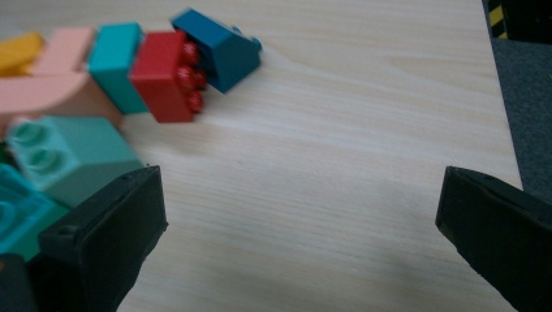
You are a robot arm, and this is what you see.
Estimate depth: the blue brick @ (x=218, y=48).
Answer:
13.1 cm.
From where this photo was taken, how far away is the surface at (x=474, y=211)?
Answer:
Estimated at 7.2 cm.
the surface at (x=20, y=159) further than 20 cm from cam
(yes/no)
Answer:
no
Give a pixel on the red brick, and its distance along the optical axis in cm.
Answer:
(x=167, y=74), 11.9 cm
